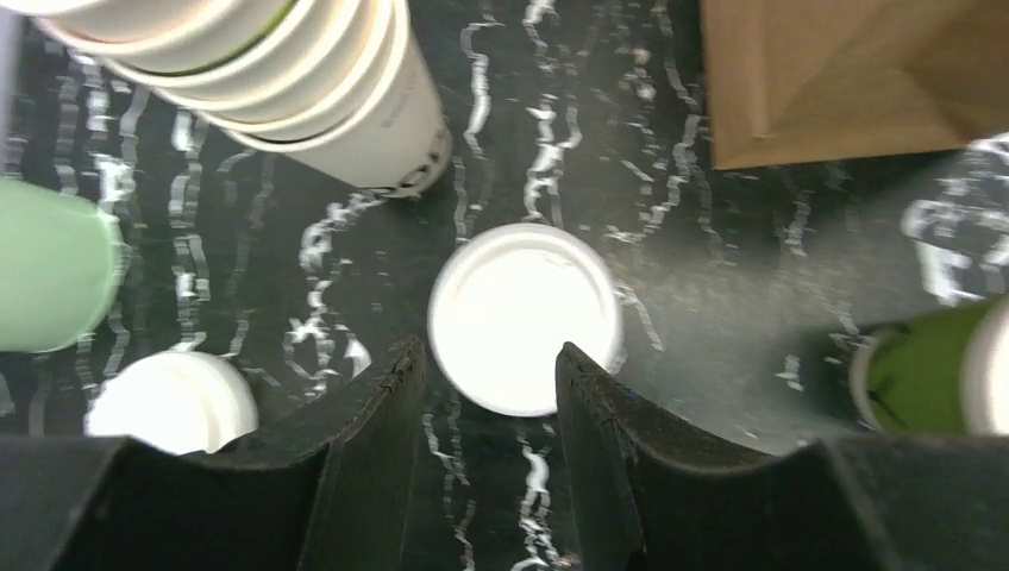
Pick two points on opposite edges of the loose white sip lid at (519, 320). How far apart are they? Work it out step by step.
True span ~ 9.6 cm
Opposite edges: (445, 376), (603, 259)
Span in the image = sqrt((603 - 445)**2 + (376 - 259)**2) = 197 px
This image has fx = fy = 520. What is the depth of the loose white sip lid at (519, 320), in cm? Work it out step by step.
Depth = focal length * true span / span in the image = 520 * 9.6 / 197 = 25.3 cm
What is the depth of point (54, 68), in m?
0.362
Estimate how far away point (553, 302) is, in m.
0.256
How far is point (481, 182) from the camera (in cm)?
29.1
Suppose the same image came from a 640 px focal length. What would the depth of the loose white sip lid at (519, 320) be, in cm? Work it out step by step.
Depth = focal length * true span / span in the image = 640 * 9.6 / 197 = 31.2 cm
